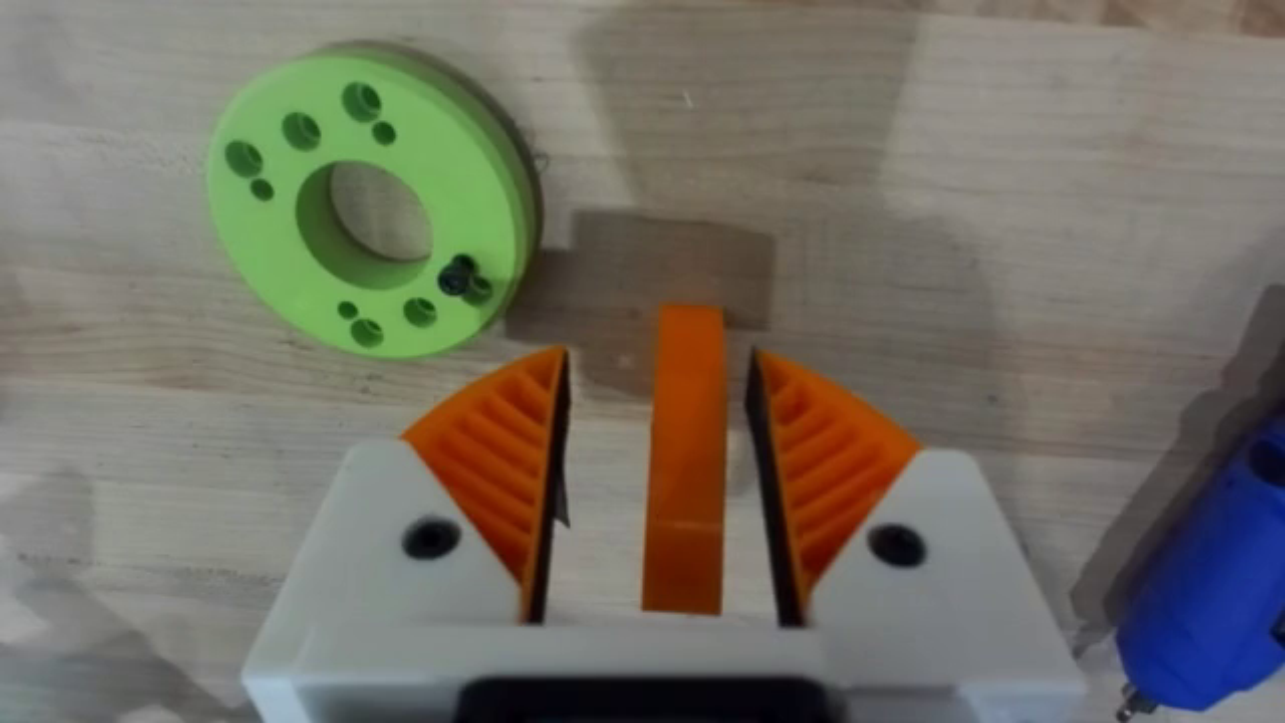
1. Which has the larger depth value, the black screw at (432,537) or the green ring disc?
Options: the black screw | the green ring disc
the green ring disc
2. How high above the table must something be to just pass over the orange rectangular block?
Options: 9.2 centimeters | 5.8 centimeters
9.2 centimeters
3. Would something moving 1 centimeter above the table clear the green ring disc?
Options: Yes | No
No
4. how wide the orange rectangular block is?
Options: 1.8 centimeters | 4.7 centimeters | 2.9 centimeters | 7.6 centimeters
1.8 centimeters
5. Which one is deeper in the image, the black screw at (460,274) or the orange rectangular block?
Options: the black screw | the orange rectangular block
the black screw
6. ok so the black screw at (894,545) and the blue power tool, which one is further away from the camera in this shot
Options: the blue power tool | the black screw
the blue power tool
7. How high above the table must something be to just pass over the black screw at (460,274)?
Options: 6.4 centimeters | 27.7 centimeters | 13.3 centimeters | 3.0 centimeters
3.0 centimeters
